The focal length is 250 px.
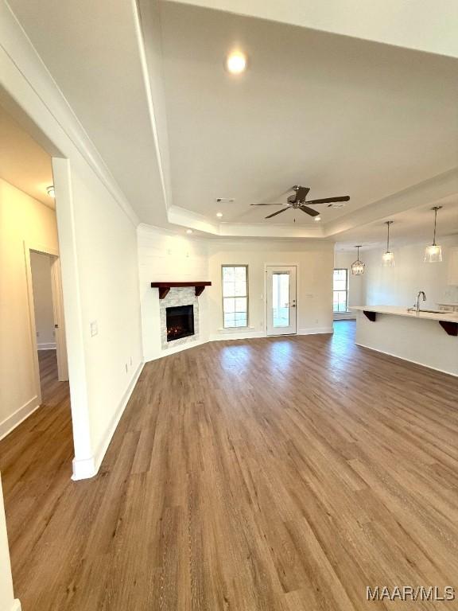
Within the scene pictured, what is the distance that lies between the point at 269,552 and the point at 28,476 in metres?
1.93

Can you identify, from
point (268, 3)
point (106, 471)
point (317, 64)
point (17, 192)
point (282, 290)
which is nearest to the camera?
point (268, 3)

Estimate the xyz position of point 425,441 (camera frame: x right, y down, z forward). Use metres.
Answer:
(1.84, 1.27, 2.37)

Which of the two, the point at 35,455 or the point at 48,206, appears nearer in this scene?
the point at 35,455

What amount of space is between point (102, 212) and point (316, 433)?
3155 millimetres

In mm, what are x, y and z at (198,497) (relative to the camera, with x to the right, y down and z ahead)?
(-216, 1357, 1785)

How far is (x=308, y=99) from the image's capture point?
202 cm

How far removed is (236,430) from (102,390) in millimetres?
1385

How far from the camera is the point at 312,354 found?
17.6 feet

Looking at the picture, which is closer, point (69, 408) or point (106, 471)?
point (106, 471)

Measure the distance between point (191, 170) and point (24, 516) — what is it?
3.65 metres

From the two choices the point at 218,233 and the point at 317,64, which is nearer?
the point at 317,64

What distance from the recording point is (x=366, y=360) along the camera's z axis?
485cm

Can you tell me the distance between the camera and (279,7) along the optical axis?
1.24 m

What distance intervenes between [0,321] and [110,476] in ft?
6.54

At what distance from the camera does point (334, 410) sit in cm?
297

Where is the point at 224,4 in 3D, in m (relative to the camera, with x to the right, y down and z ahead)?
(-0.02, -1.41, 1.19)

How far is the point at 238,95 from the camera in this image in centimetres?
197

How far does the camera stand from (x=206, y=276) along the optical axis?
667 centimetres

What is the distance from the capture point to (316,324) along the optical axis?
7.61 meters

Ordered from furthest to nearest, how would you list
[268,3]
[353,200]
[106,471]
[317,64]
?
[353,200]
[106,471]
[317,64]
[268,3]

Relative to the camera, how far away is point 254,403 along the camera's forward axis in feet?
10.5

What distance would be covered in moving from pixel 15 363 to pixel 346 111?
4193 millimetres
